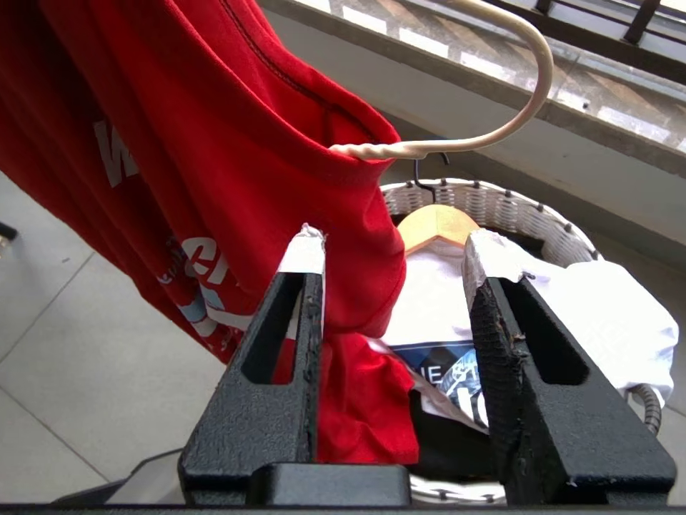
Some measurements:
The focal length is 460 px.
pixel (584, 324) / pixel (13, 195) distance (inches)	50.9
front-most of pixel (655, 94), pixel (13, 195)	pixel (655, 94)
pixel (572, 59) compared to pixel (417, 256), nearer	pixel (417, 256)
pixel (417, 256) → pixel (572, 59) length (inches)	16.9
